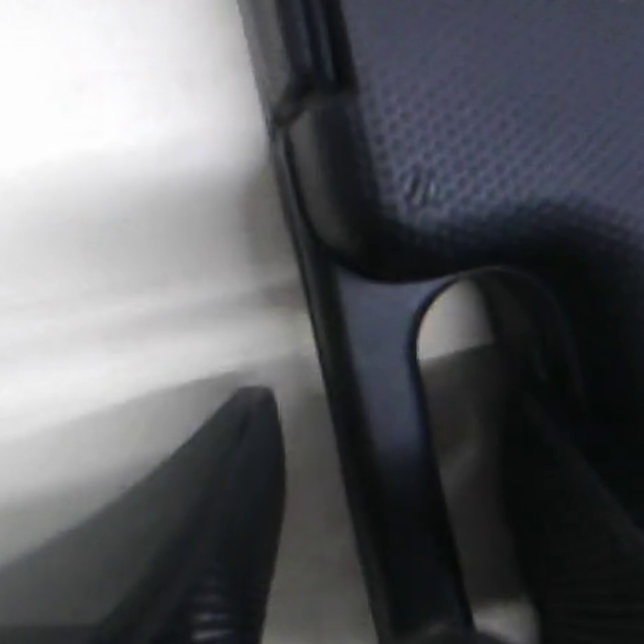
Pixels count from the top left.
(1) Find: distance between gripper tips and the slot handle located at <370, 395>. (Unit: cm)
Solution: 2.1 cm
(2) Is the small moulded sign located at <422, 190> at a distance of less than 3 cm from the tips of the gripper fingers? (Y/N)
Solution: N
